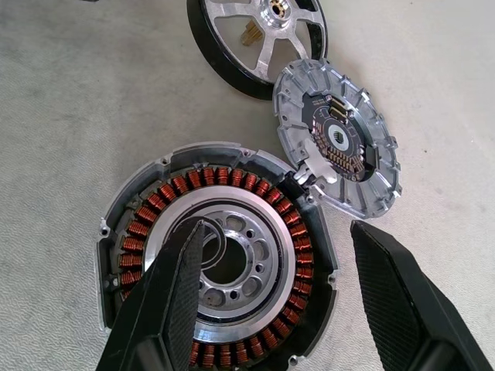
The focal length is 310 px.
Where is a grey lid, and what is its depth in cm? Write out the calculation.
Position in the image: (310, 84)
Opposite edges: (306, 60), (368, 217)
Size in the image = sqrt((368 - 306)^2 + (217 - 60)^2) = 169 px
True size: about 8.8 cm
Depth = focal length * true size / size in the image = 310 * 8.8 / 169 = 16.1 cm
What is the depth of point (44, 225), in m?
0.123
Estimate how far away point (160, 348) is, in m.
0.060
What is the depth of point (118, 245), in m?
0.108
